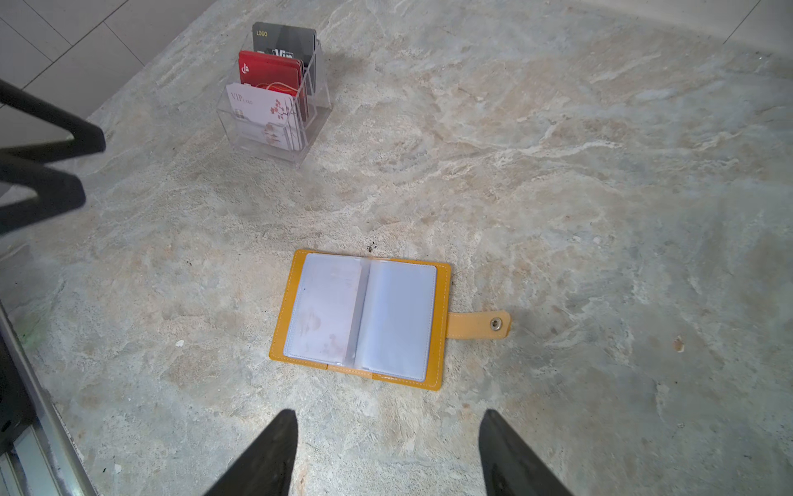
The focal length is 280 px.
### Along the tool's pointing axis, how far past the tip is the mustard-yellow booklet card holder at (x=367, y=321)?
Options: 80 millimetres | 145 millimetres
145 millimetres

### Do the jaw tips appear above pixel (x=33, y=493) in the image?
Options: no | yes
yes

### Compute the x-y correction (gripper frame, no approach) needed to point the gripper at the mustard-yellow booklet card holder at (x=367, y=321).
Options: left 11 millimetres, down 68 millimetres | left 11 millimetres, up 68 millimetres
left 11 millimetres, down 68 millimetres

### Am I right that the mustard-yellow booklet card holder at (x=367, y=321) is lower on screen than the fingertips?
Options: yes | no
no

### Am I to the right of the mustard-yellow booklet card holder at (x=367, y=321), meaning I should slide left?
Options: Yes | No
Yes

